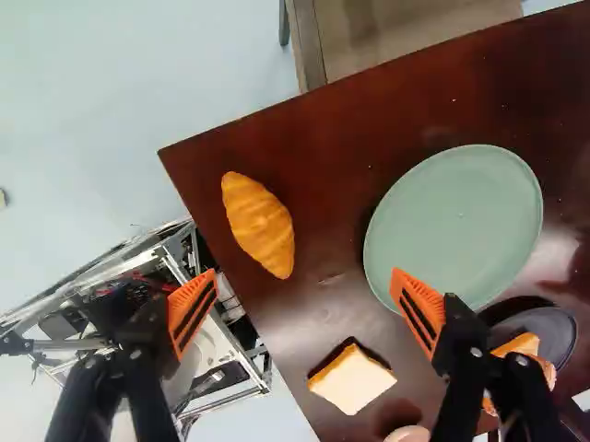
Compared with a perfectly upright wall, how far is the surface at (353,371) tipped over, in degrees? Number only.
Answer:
88
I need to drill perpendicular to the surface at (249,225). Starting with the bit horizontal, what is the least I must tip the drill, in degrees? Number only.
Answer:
79
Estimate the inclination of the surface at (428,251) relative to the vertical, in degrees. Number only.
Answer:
88
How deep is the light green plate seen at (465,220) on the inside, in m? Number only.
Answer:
0.012
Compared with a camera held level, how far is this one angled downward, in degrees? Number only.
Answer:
73
